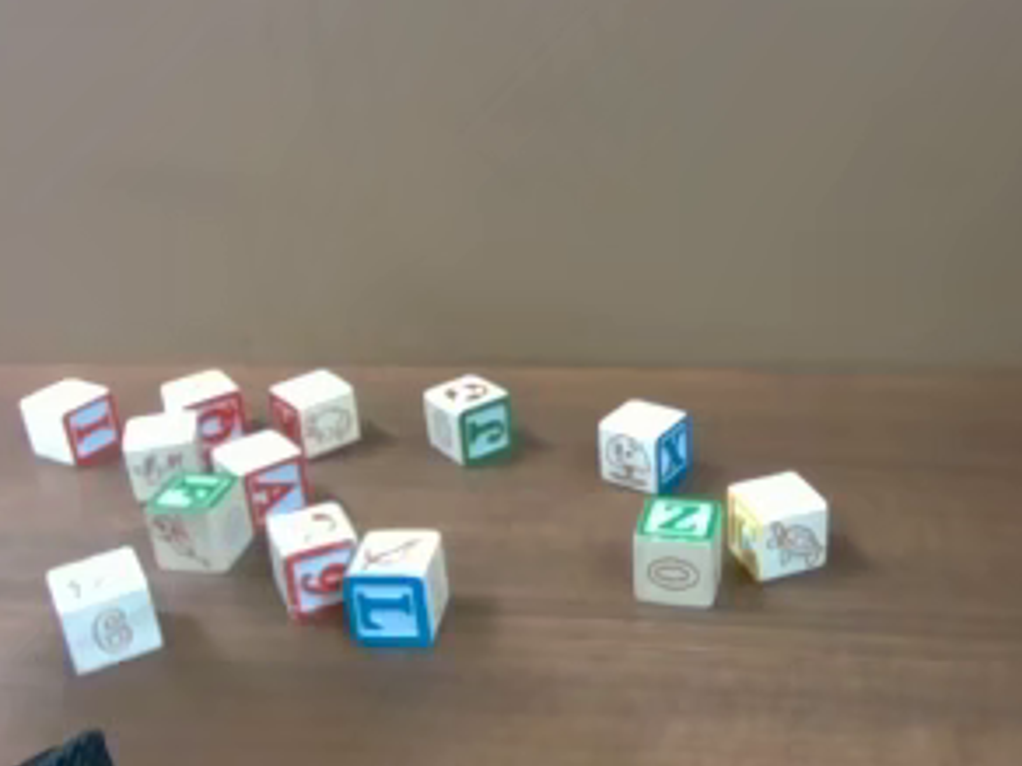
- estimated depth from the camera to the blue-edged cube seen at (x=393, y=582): 41 cm
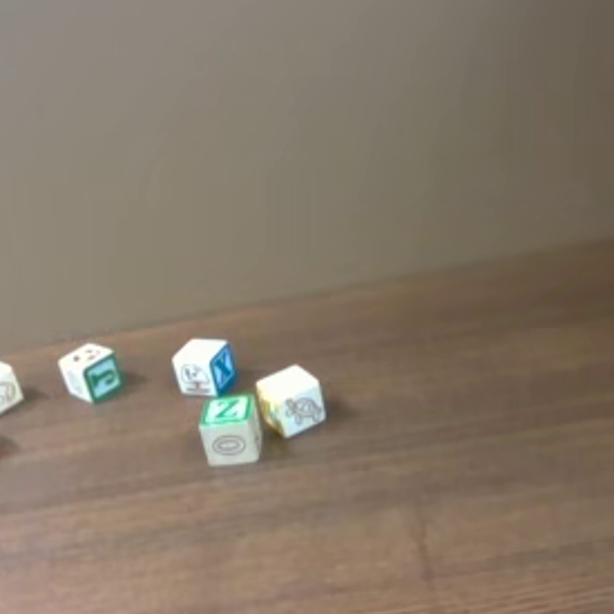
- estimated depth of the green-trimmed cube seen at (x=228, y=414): 43 cm
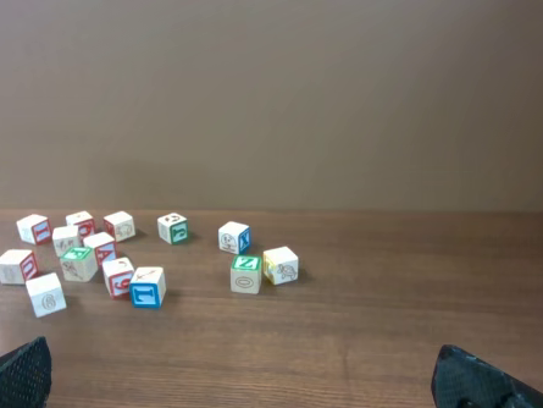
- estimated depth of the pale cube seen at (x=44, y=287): 40 cm
